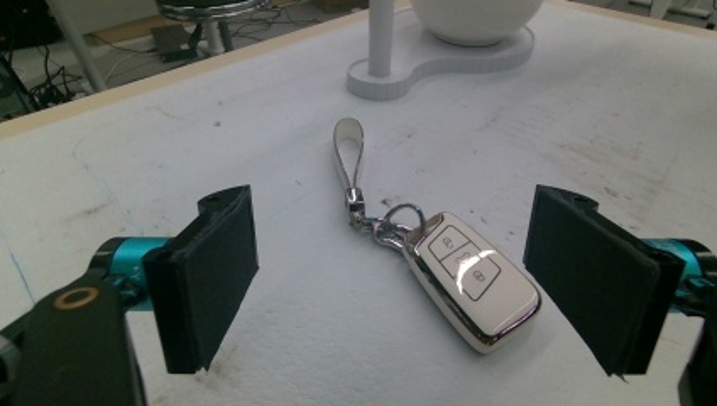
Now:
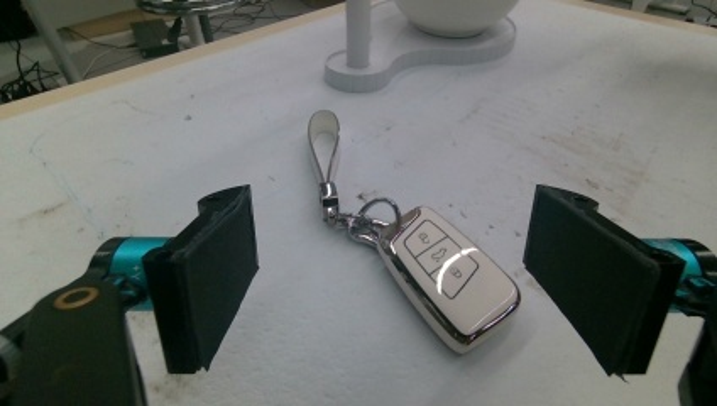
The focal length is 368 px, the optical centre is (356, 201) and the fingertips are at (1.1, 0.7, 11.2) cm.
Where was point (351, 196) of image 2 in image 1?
[375, 201]
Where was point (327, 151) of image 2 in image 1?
[352, 157]
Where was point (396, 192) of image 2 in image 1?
[419, 197]
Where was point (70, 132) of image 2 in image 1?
[107, 137]
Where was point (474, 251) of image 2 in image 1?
[493, 254]
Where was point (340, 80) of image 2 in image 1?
[363, 88]
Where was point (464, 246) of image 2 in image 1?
[483, 249]
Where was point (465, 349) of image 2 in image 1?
[488, 349]
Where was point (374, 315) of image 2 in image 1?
[400, 315]
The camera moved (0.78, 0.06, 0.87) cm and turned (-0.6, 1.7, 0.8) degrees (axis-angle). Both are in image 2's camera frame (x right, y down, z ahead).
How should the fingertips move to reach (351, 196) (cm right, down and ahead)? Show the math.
In image 1: (375, 201)
Lens distortion: small
With the camera's turn undone = (375, 201) rotated by (0.6, -1.7, -0.8) degrees = (364, 197)
Disparity in x = 364 - 351 = 13 px
Pixels from centre = 364 - 356 = 8 px
Depth = (focal length * move right - pixels from centre * move ahead) / disparity = (368 * 0.78 - 8 * 0.87) / 13 = (287.04 - 6.96) / 13 = 280.08 / 13 = 21.5 cm
Right of the camera = (x - centre x) * depth / focal length = (351 - 356) * 21.5 / 368 = -0.3 cm
Down from the camera = (y - centre y) * depth / focal length = (196 - 201) * 21.5 / 368 = -0.3 cm
From the fingertips = (right, down, depth) - fingertips = (-0.3, -0.3, 21.5) - (1.1, 0.7, 11.2) = (-1.4, -1.0, 10.3) cm
If I closed now, would that point be between the fingertips? no
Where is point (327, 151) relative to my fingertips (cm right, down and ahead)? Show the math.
In image 1: (352, 157)
Lens distortion: small
With the camera's turn undone = (352, 157) rotated by (0.6, -1.7, -0.8) degrees = (340, 153)
Disparity in x = 340 - 327 = 13 px
Pixels from centre = 340 - 356 = -16 px
Depth = (focal length * move right - pixels from centre * move ahead) / disparity = (368 * 0.78 - (-16) * 0.87) / 13 = (287.04 - (-13.92)) / 13 = 300.96 / 13 = 23.2 cm
Right of the camera = (x - centre x) * depth / focal length = (327 - 356) * 23.2 / 368 = -1.8 cm
Down from the camera = (y - centre y) * depth / focal length = (151 - 201) * 23.2 / 368 = -3.2 cm
From the fingertips = (right, down, depth) - fingertips = (-1.8, -3.2, 23.2) - (1.1, 0.7, 11.2) = (-2.9, -3.9, 12.0) cm
If I closed now, would that point be between the fingertips? no
